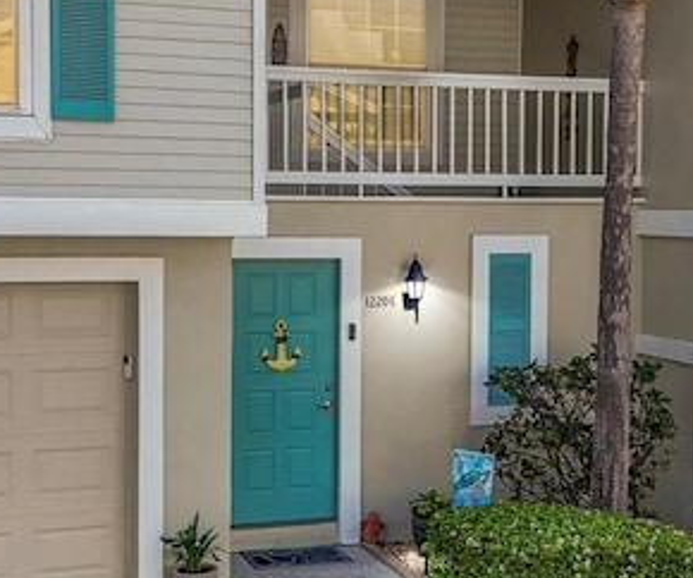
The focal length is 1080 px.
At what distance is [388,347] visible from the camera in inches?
370

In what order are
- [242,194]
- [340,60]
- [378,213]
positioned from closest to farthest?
[242,194], [378,213], [340,60]

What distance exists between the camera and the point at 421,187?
34.2 ft

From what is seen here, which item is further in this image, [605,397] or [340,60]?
[340,60]

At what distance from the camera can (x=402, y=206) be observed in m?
9.35

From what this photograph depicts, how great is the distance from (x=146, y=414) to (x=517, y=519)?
2655 millimetres

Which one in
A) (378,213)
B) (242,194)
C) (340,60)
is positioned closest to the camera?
(242,194)

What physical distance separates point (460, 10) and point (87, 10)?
5617 mm

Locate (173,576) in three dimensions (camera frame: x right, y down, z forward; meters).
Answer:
(-1.22, 2.02, 7.65)

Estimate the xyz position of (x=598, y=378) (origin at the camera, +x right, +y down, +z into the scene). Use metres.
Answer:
(1.82, 0.65, 8.36)

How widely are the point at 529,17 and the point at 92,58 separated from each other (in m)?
6.22

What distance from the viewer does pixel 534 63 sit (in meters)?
11.6

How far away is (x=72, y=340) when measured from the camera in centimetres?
760

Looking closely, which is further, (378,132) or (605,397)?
(378,132)

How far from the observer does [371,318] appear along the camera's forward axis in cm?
929

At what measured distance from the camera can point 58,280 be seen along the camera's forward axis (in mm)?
7331

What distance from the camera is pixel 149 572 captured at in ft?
25.1

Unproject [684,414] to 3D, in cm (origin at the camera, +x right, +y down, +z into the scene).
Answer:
(286, 106, 988)

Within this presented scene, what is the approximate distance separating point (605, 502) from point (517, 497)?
5.14 feet

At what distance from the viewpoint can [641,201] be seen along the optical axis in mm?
10345

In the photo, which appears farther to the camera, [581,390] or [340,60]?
[340,60]

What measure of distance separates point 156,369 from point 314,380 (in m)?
1.90

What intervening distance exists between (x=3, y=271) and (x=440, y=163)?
5382 millimetres
